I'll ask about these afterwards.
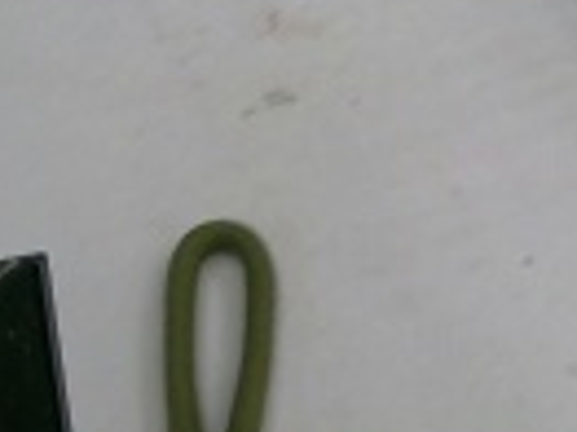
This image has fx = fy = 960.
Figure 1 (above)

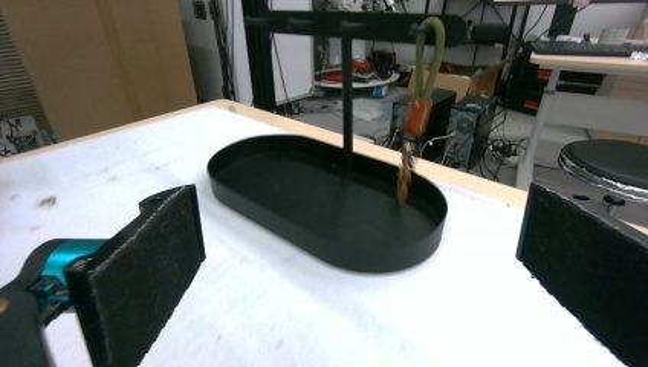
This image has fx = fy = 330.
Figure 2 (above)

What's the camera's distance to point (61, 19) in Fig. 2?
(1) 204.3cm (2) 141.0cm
(2)
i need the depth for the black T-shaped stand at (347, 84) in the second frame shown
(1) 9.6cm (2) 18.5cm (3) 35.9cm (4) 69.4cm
(3)
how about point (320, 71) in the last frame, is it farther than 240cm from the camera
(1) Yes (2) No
(1)
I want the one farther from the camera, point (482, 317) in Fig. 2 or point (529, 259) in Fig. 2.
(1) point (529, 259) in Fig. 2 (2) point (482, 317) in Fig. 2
(2)
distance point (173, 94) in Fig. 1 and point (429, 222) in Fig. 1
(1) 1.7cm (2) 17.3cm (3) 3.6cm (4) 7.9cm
(4)
